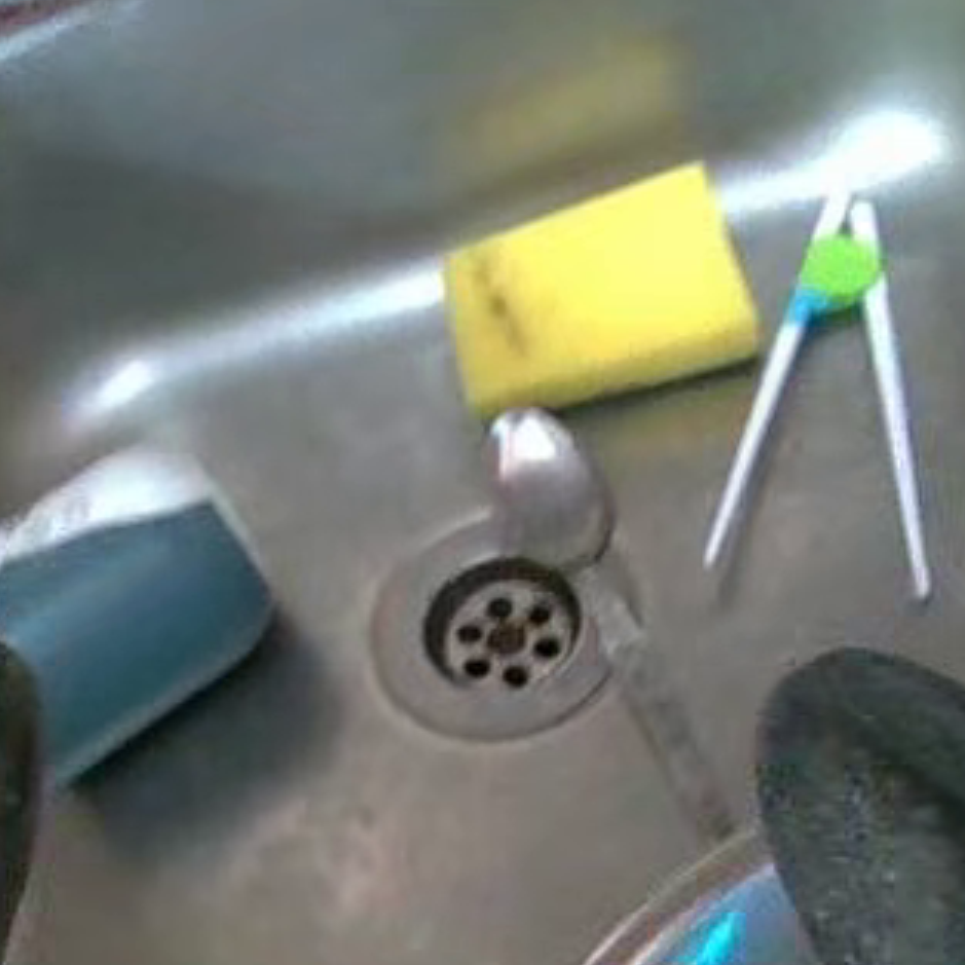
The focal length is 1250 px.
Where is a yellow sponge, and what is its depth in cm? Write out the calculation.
Position in the image: (605, 294)
Endpoints: (456, 347), (734, 255)
Apparent size = √((734 − 456)² + (347 − 255)²) = 293 px
Real size ≈ 9.1 cm
Distance from the camera = focal length × real size / apparent size = 1250 × 9.1 / 293 = 38.8 cm
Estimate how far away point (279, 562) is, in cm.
42.4
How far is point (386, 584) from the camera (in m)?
0.41
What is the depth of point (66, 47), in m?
0.38
